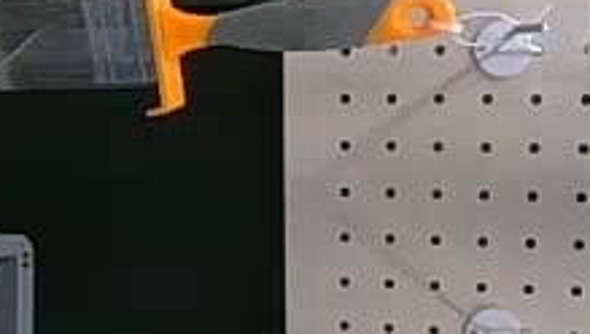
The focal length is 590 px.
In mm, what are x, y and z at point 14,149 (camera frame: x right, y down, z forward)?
(-195, -11, 448)

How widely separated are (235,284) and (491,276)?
0.566 ft

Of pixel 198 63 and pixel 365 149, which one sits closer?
pixel 365 149

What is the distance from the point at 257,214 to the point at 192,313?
3.39 inches

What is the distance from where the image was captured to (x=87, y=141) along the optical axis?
16.98 inches

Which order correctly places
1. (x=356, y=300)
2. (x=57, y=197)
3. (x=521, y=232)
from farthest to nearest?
(x=57, y=197) > (x=356, y=300) > (x=521, y=232)

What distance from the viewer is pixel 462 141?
345 mm

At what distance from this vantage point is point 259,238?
0.40m

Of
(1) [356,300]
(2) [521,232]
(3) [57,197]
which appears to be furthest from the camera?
(3) [57,197]

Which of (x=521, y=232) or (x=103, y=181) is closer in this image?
(x=521, y=232)

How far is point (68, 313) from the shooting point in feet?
1.45

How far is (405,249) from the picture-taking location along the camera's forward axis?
35.8cm

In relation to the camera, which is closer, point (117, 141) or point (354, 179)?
point (354, 179)

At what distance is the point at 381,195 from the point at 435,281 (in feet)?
0.21

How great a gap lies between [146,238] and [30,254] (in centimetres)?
11.1

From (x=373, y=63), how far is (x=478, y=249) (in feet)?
0.43

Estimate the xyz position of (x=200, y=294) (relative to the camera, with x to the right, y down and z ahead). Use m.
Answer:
(-0.063, 0.089, 0.413)

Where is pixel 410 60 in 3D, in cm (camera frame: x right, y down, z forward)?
(7.1, -6.4, 35.1)

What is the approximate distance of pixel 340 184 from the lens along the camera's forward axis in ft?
1.20

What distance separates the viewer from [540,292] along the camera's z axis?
33.6cm

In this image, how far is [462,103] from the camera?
344 mm

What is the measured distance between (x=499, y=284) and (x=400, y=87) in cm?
13.6

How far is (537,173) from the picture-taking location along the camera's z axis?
1.093 feet
